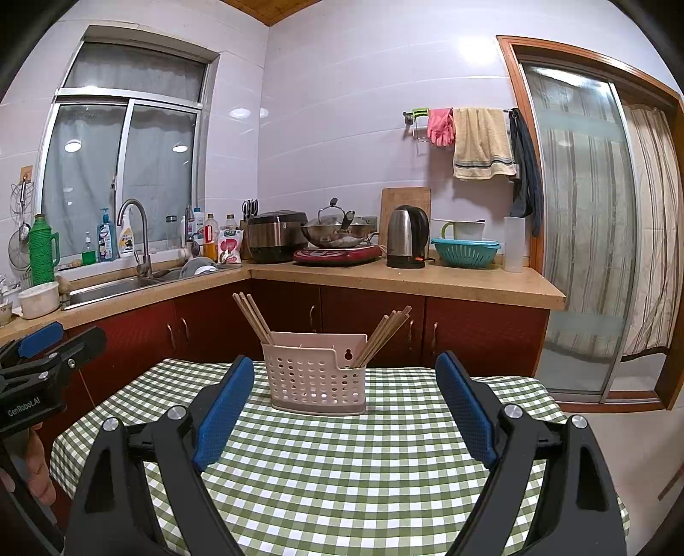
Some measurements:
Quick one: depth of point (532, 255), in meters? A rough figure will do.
The camera is separated from point (532, 255) by 0.95 meters.

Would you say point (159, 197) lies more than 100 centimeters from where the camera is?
Yes

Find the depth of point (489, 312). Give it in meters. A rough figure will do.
Looking through the camera, point (489, 312) is about 0.64 meters away.

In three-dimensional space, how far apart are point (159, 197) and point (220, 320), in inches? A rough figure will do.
Between point (159, 197) and point (220, 320), the distance is 39 inches.

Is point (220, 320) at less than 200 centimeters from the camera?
Yes

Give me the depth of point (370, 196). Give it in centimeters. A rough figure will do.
The camera is separated from point (370, 196) by 133 centimeters.

